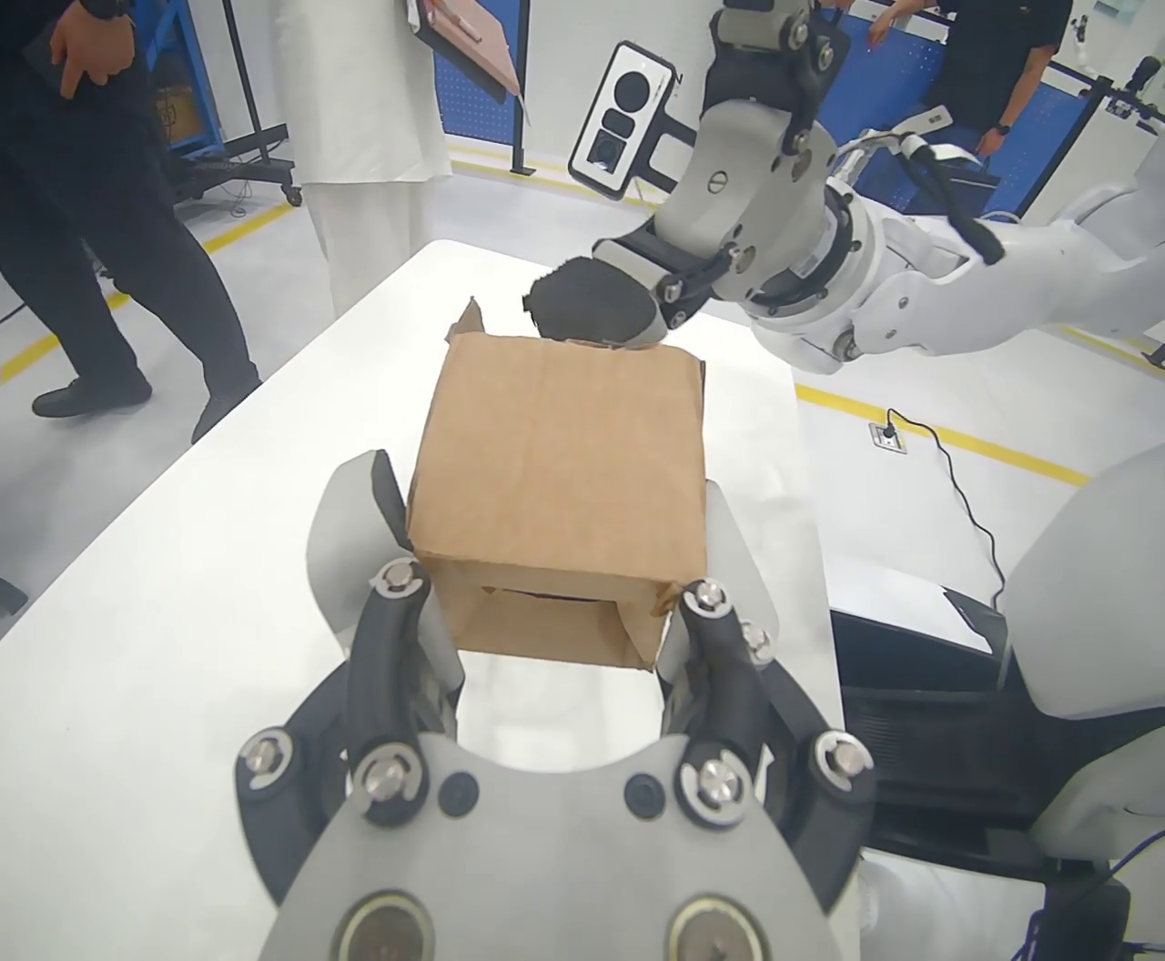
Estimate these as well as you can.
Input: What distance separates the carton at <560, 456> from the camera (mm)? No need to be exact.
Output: 111 millimeters
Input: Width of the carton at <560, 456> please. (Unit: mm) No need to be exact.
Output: 72 millimeters
